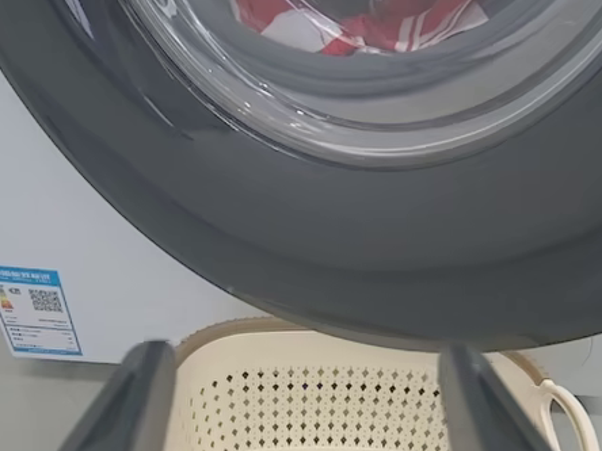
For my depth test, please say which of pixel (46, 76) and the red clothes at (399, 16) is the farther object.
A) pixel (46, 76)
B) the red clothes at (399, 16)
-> B
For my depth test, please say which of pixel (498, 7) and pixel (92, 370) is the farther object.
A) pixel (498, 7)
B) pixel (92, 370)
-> B
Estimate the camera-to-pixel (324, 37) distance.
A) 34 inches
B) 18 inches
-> B
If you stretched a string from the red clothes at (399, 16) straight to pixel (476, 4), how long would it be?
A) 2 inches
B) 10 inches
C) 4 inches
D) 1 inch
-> A
